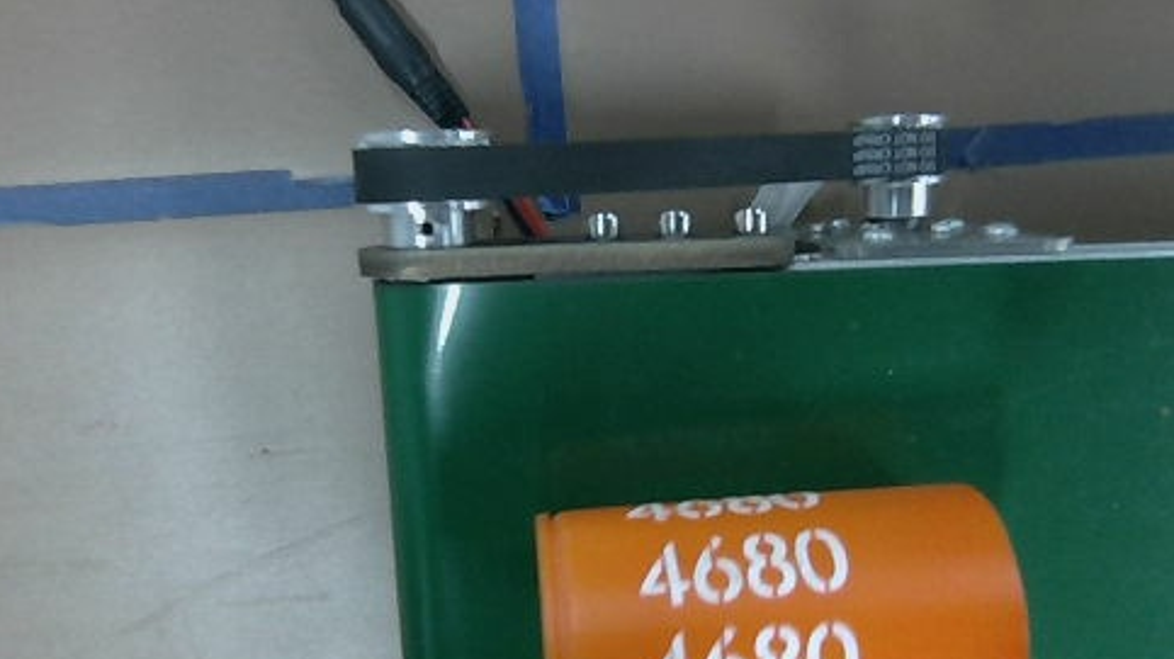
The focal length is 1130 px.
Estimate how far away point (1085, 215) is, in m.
0.29
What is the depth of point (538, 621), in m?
0.22
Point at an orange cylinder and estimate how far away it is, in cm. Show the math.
Location: (776, 626)
Edge pixels: (545, 643), (1025, 607)
Span in the image = √((1025 - 545)² + (643 - 607)²) = 481 px
Actual span ≈ 8.2 cm
Distance from the camera = focal length × actual span / span in the image = 1130 × 8.2 / 481 = 19.3 cm
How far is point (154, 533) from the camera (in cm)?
29.0
